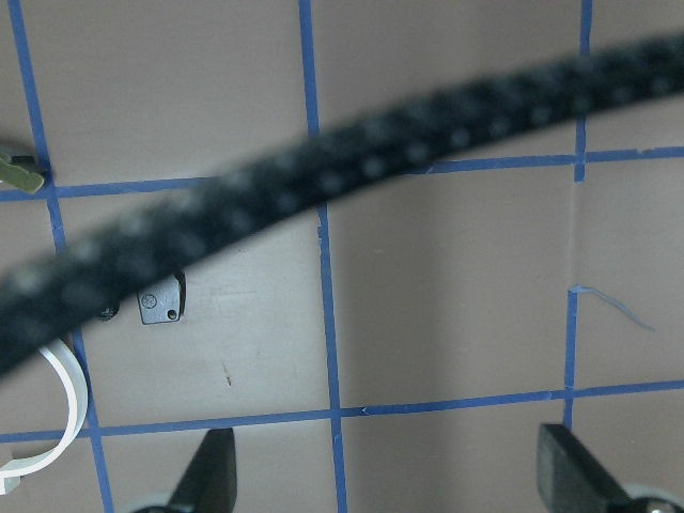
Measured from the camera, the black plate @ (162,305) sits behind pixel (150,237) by 0.35 m.
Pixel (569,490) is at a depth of 0.12 m.
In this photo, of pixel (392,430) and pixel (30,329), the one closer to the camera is pixel (30,329).
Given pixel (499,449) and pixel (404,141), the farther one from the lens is pixel (499,449).
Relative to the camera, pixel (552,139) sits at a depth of 0.46 m.
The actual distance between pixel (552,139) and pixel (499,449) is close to 0.32 m.
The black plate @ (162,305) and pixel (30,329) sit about 0.38 m from each other.
